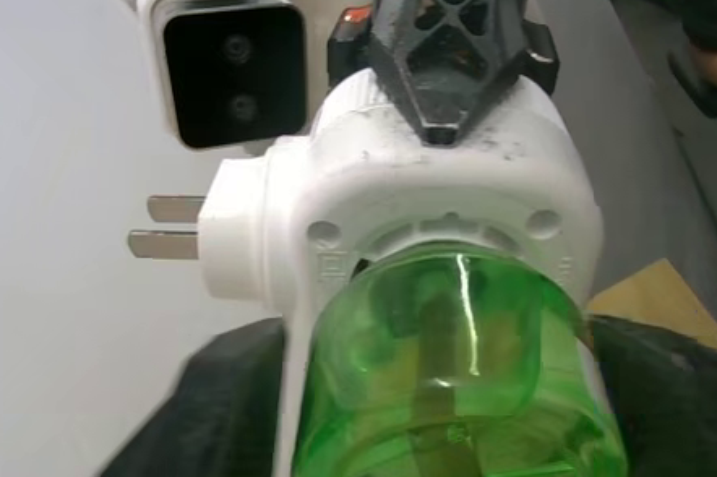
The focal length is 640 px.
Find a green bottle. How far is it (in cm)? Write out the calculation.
Pixel: (459, 446)
Opposite edges: (302, 407), (607, 407)
Size in the image = 607 - 302 = 305 px
Physical size ~ 3.8 cm
Depth = focal length * physical size / size in the image = 640 * 3.8 / 305 = 8.0 cm
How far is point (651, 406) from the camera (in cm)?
7.8
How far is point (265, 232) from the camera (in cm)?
11.3
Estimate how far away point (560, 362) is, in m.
0.08
